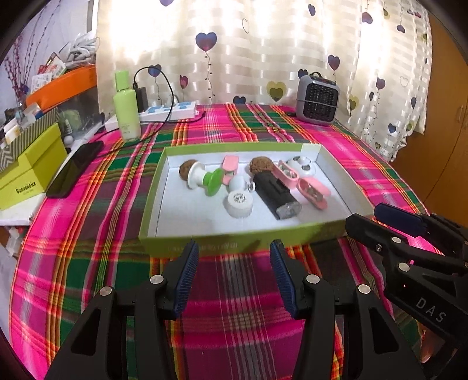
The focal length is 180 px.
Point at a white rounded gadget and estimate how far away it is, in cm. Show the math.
Location: (239, 205)
Endpoints: (226, 204), (252, 204)
Size in pixels = 252 − 226 = 26 px
Actual size ≈ 2.7 cm
Depth = focal length × actual size ÷ size in pixels = 180 × 2.7 ÷ 26 = 18.7 cm
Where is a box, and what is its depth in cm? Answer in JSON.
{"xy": [177, 214], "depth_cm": 19.1}
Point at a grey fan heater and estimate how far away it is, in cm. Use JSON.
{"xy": [317, 93], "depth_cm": 36.1}
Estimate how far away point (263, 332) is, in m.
0.111
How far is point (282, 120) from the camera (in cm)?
42.2
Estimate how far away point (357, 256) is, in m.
0.158
